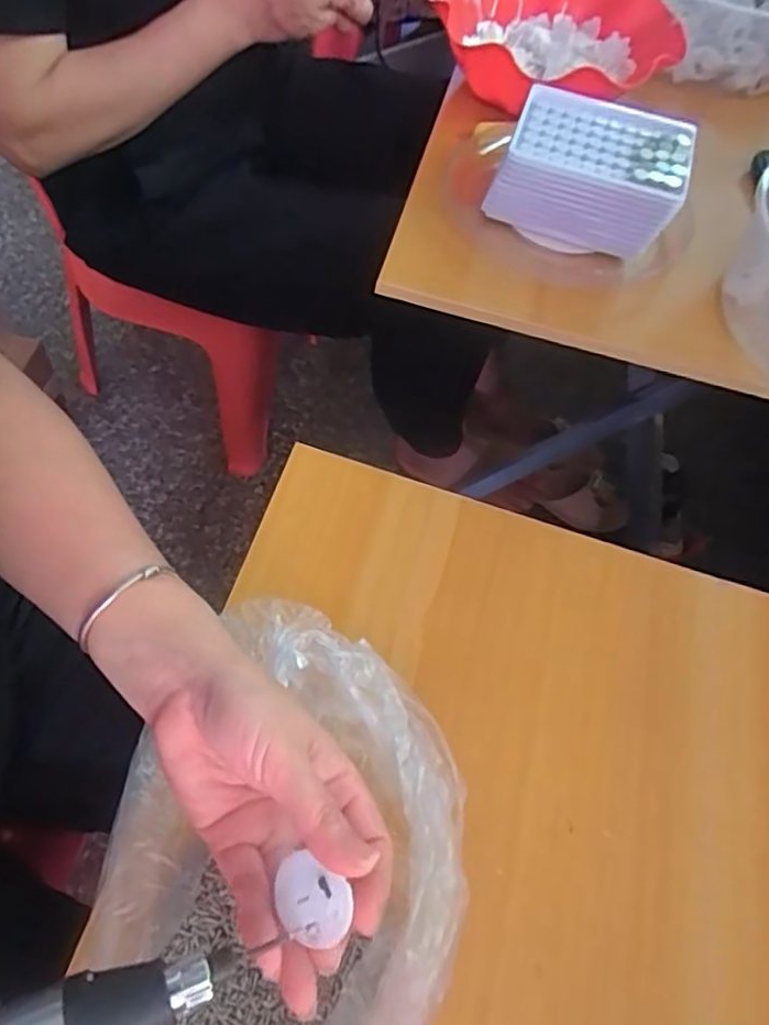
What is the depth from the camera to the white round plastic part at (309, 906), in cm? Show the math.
Edges: (308, 850), (308, 948)
True size parallel to the image plane ≈ 3.8 cm
Apparent size = 948 - 850 = 98 px
Focal length ≈ 670 px
Depth = focal length × true size / apparent size = 670 × 3.8 / 98 = 26.0 cm
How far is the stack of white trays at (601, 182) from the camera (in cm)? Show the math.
Edges: (503, 157), (683, 205)
True size parallel to the image plane ≈ 14.5 cm
Apparent size = √((683 - 503)² + (205 - 157)²) = 186 px
Depth = focal length × true size / apparent size = 670 × 14.5 / 186 = 52.2 cm
